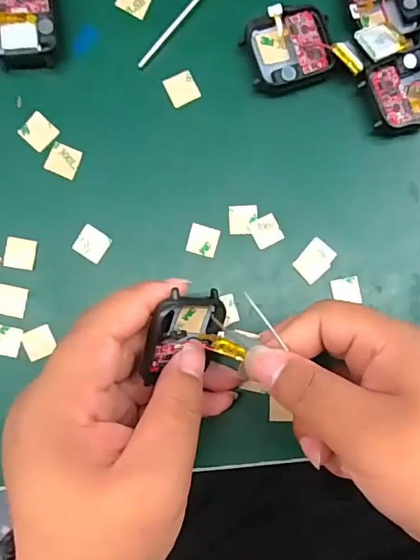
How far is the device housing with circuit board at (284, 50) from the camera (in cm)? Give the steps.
Endpoints: (242, 48), (325, 21)
Real size ~ 4.6 cm
Size in the image = sqrt((325 - 242)**2 + (48 - 21)**2) = 87 px
Focal length ~ 470 px
Distance = focal length * real size / size in the image = 470 * 4.6 / 87 = 24.9 cm
